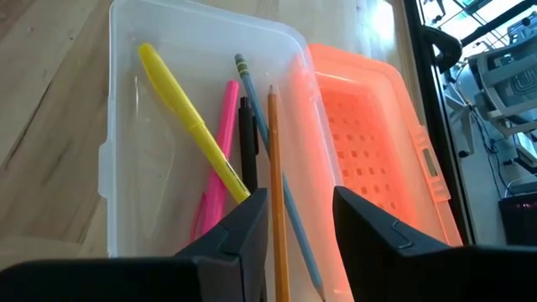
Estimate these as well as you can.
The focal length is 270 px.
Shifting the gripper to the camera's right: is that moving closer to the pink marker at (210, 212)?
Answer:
no
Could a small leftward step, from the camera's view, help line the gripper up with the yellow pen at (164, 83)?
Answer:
yes
